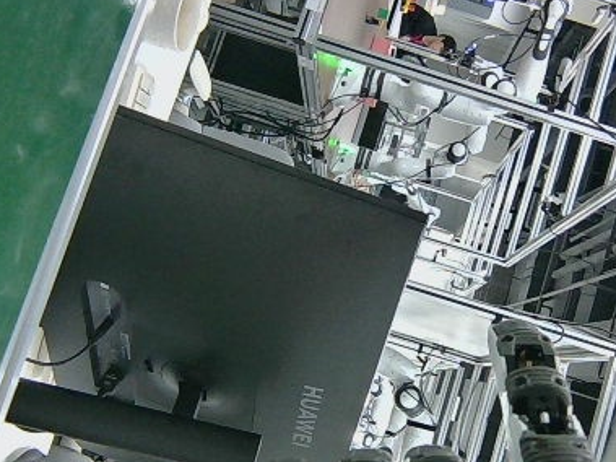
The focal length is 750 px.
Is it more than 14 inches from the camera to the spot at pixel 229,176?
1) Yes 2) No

1) Yes

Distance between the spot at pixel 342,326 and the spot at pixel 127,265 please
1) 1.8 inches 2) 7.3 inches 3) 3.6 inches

2) 7.3 inches

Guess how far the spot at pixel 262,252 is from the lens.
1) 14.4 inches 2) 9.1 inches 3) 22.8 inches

3) 22.8 inches

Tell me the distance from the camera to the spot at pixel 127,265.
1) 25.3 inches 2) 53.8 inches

1) 25.3 inches

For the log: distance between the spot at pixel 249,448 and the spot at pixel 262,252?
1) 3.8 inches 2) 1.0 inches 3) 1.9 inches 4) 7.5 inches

4) 7.5 inches

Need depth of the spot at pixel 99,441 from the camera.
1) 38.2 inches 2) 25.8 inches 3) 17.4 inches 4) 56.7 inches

2) 25.8 inches

